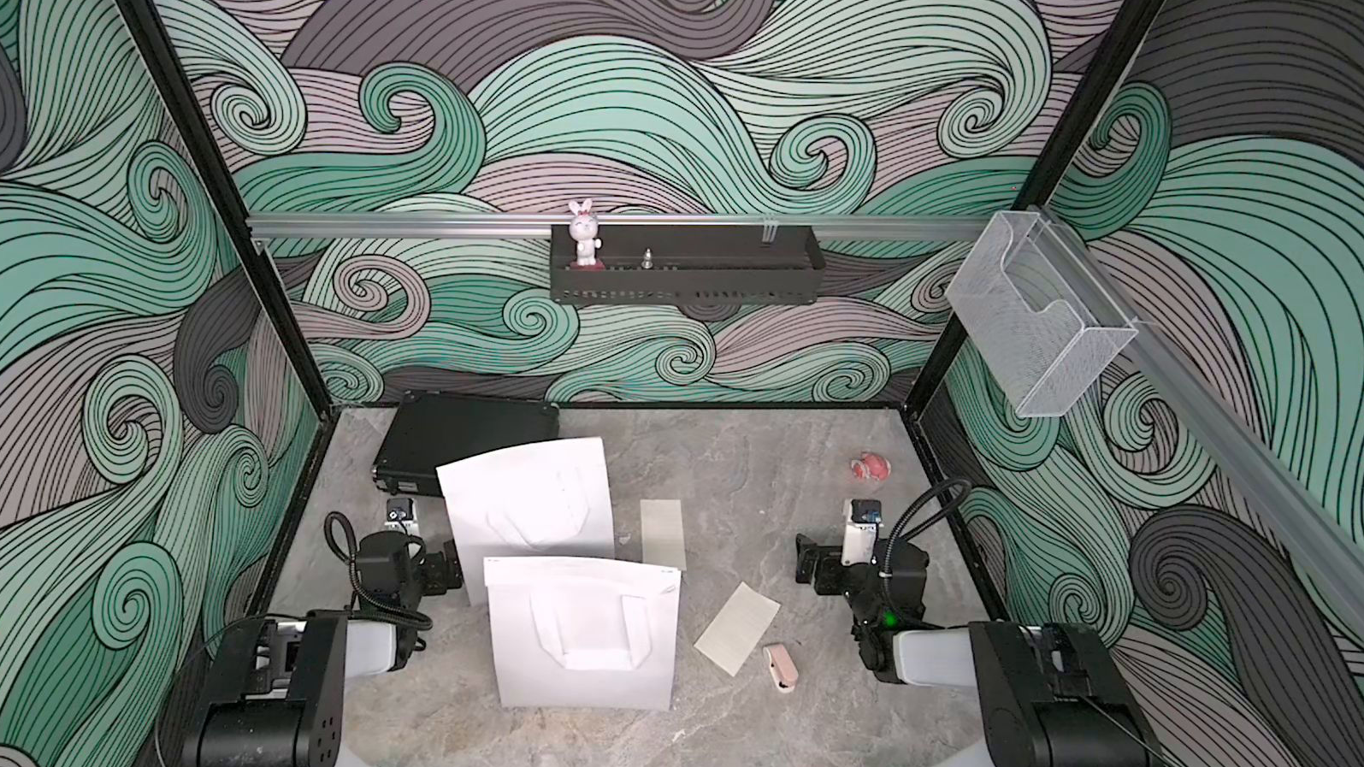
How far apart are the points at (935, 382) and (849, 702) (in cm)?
66.0
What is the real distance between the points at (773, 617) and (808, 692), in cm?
11.5
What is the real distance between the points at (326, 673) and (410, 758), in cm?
41.3
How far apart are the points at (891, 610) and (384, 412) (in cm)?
95.3
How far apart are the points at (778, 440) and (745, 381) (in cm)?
14.0
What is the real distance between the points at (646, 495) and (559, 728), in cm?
41.9
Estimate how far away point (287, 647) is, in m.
0.519
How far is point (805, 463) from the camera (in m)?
1.148
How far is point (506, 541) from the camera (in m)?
0.867
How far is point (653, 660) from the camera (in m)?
0.772
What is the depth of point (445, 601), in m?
0.958
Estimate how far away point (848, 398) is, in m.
1.277
